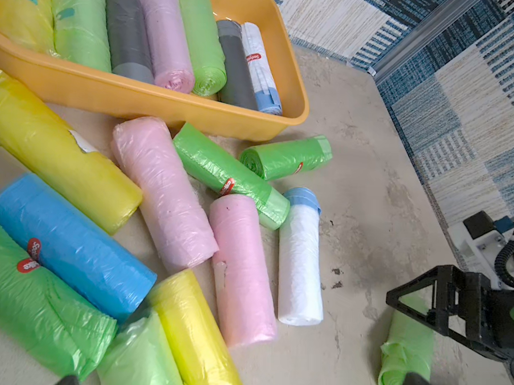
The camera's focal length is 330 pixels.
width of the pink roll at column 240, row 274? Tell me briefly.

The breadth of the pink roll at column 240, row 274 is about 1.9 inches.

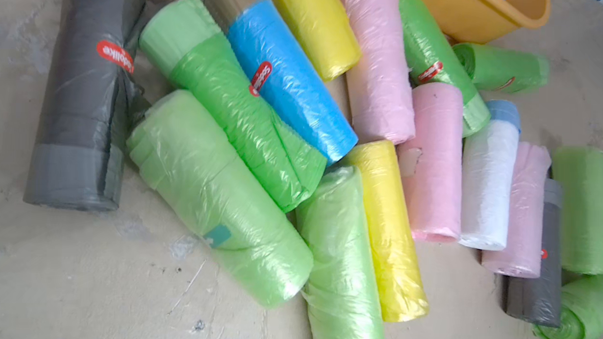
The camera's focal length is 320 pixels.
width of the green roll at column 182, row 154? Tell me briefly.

The breadth of the green roll at column 182, row 154 is about 1.9 inches.

